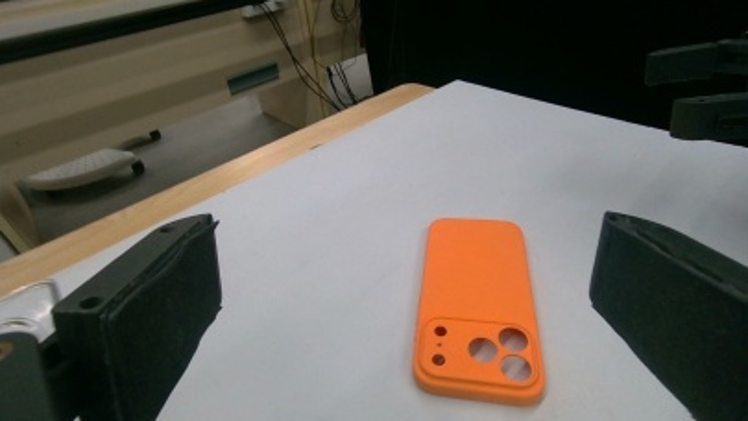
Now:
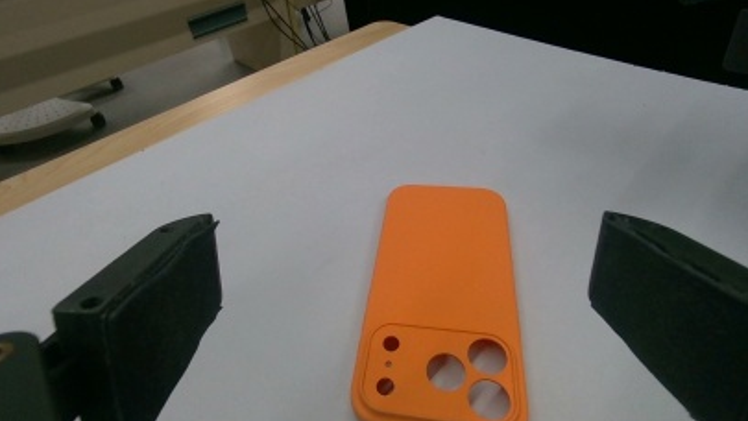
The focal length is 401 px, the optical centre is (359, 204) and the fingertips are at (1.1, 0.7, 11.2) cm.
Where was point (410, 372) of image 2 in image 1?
[456, 350]
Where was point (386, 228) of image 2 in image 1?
[430, 249]
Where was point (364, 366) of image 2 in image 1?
[422, 346]
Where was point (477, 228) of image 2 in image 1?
[501, 249]
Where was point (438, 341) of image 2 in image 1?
[476, 329]
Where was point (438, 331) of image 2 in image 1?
[475, 322]
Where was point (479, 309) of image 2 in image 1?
[505, 307]
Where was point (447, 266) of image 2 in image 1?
[479, 277]
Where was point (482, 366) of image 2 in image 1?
[511, 347]
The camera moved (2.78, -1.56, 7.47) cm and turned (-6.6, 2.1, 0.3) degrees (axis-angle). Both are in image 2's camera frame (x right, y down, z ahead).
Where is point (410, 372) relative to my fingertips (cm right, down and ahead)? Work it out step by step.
Same point in image 1: (456, 350)
Lens distortion: small
Without the rotation = (456, 350) rotated by (6.6, -2.1, -0.3) degrees = (438, 298)
Shift in y = 298 - 372 = -74 px
Pixels from centre = 298 - 204 = 94 px
Depth = (focal length * move down - pixels from centre * move ahead) / shift = (401 * (-1.56) - 94 * 7.47) / (-74) = (-625.56 - 702.18) / (-74) = -1327.74 / (-74) = 17.9 cm
Right of the camera = (x - centre x) * depth / focal length = (410 - 359) * 17.9 / 401 = 2.3 cm
Down from the camera = (y - centre y) * depth / focal length = (372 - 204) * 17.9 / 401 = 7.5 cm
From the fingertips = (right, down, depth) - fingertips = (2.3, 7.5, 17.9) - (1.1, 0.7, 11.2) = (1.2, 6.8, 6.7) cm
Between the fingers? no
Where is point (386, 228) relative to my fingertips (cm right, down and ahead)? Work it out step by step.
Same point in image 1: (430, 249)
Lens distortion: small
Without the rotation = (430, 249) rotated by (6.6, -2.1, -0.3) degrees = (415, 202)
Shift in x = 415 - 386 = 29 px
Pixels from centre = 415 - 359 = 56 px
Depth = (focal length * move right - pixels from centre * move ahead) / shift = (401 * 2.78 - 56 * 7.47) / 29 = (1114.78 - 418.32) / 29 = 696.46 / 29 = 24.0 cm
Right of the camera = (x - centre x) * depth / focal length = (386 - 359) * 24.0 / 401 = 1.6 cm
Down from the camera = (y - centre y) * depth / focal length = (228 - 204) * 24.0 / 401 = 1.4 cm
From the fingertips = (right, down, depth) - fingertips = (1.6, 1.4, 24.0) - (1.1, 0.7, 11.2) = (0.5, 0.7, 12.8) cm
Between the fingers? no
